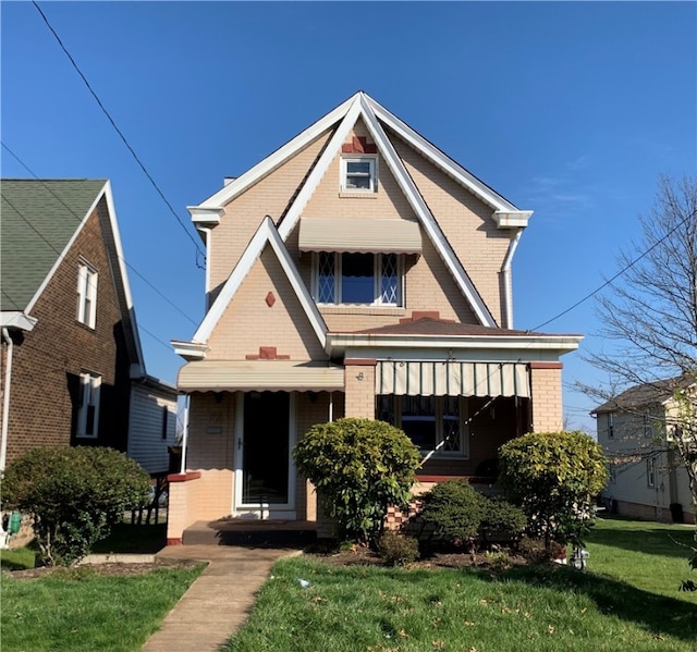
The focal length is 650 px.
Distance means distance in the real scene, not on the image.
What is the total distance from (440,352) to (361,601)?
4.84 metres

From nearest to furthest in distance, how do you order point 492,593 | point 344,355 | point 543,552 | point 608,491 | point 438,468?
point 492,593, point 543,552, point 344,355, point 438,468, point 608,491

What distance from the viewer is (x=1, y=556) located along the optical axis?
11398 mm

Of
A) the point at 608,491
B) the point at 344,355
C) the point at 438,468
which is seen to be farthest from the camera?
the point at 608,491

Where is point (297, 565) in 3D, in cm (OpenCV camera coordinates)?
(-65, 307, 831)

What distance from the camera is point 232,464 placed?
1207cm

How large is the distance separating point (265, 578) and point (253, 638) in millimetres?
2325

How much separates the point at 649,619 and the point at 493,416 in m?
6.56

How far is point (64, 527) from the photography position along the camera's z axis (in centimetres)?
893

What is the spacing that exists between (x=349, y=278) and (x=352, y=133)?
3489 millimetres

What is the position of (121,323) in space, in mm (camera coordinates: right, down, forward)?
(-7109, -68, 20344)

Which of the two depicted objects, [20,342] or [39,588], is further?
[20,342]

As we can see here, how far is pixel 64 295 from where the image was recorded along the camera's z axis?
51.8ft

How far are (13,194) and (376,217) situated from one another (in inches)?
388

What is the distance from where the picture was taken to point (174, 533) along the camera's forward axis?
10.3 metres

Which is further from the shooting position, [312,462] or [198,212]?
[198,212]

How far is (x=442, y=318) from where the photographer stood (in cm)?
1395

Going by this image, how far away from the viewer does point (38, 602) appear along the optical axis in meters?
6.77

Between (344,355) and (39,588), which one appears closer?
(39,588)

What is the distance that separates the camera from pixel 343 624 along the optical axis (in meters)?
5.95

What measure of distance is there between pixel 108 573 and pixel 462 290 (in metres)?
8.69

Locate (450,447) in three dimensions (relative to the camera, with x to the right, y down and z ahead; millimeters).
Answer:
(2035, 2437, 12984)

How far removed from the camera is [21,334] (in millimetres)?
13414
